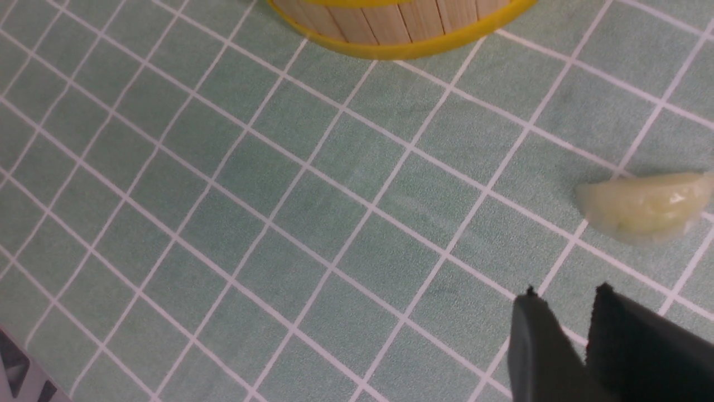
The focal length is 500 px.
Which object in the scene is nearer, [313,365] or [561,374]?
[561,374]

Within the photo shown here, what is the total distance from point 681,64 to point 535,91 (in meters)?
0.070

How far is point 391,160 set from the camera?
0.286 m

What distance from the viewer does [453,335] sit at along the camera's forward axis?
258 mm

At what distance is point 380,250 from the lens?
0.278m

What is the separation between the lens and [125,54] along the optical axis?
0.358 m

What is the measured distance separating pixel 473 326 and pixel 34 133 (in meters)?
0.336

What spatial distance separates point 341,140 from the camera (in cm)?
29.7

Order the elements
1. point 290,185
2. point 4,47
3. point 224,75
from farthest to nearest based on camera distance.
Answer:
point 4,47
point 224,75
point 290,185

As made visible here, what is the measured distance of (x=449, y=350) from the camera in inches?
10.12

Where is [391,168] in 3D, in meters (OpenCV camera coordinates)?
(0.013, -0.024, 0.285)

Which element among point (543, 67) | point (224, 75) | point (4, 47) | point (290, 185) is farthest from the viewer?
point (4, 47)

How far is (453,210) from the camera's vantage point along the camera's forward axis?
0.887ft

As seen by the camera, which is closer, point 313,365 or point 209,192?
point 313,365

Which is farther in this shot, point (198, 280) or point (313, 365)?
point (198, 280)

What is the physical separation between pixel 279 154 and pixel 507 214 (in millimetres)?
138

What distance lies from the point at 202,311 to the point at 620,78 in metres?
0.264

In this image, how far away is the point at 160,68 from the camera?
34.7 centimetres

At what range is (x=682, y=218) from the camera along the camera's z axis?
0.224m

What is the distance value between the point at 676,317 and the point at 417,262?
12.2 cm

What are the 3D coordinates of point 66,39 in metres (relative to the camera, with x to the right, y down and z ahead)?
(-0.225, -0.127, 0.378)

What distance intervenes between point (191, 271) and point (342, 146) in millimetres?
120

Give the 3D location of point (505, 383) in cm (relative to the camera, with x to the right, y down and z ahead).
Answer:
(6.7, 8.4, 24.7)
